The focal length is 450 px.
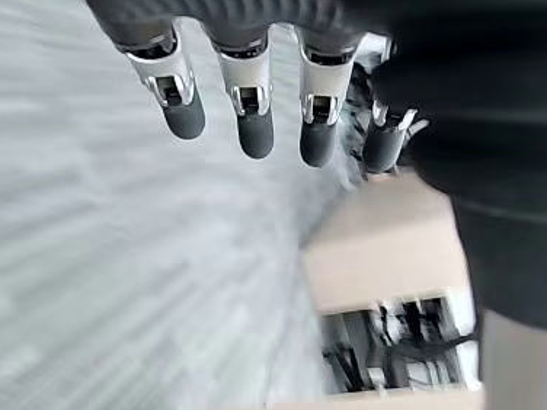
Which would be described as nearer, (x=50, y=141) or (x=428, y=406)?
(x=428, y=406)

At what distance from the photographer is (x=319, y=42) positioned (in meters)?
0.131

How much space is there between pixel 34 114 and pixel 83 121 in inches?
5.33

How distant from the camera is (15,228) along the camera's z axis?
0.849 m

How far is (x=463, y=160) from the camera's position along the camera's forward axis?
0.066 metres

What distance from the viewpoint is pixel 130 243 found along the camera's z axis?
1.126 meters

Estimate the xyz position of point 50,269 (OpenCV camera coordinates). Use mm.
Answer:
(-434, 128, 887)

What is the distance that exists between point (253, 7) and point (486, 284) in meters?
0.061

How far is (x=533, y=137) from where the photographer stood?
0.059m

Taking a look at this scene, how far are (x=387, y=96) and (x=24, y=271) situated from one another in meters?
0.908

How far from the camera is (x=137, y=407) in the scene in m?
0.988

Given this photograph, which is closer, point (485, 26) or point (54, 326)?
point (485, 26)

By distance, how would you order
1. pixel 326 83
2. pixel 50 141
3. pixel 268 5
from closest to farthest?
pixel 268 5 → pixel 326 83 → pixel 50 141

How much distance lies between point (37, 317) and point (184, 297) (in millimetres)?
476

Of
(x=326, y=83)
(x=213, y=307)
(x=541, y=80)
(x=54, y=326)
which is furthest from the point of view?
(x=213, y=307)

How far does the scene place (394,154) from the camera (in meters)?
0.173

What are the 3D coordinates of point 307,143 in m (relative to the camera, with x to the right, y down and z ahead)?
(0.014, -0.024, 0.185)

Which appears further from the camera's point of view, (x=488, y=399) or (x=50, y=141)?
(x=50, y=141)

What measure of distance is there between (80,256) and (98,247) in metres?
0.057

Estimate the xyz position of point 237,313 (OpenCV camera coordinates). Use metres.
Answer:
(-0.124, 0.374, 1.529)

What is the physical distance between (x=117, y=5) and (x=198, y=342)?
1.278m

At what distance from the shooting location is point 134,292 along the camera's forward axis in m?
1.092

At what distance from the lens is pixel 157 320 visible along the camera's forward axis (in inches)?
44.76
